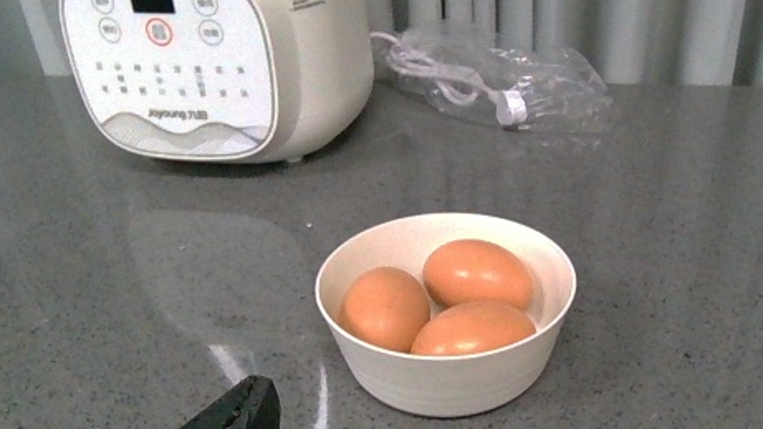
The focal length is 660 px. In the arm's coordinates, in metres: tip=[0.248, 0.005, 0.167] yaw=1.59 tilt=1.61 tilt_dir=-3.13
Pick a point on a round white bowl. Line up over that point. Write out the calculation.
Round white bowl: pixel (446, 371)
Where the gripper would land: below the picture
Error right in the picture ≈ -0.023 m
Error up in the picture ≈ 0.129 m
Picture right, in the arm's axes = (cos(yaw), sin(yaw)) = (cos(1.59), sin(1.59)) = (-0.019, 1.000)
Picture up, in the arm's axes = (-sin(yaw), cos(yaw)) = (-1.000, -0.019)
Move = error right × picture right + error up × picture up = -0.023 × (-0.019, 1.000) + 0.129 × (-1.000, -0.019) = (-0.129, -0.025) m
Goal = tip + move = (0.248, 0.005) + (-0.129, -0.025) = (0.119, -0.020) m
Distance to move = √((-0.129)² + (-0.025)²) = 0.131 m
Already lined up (within 0.02 m)? 0.131 ≥ 0.02, so no
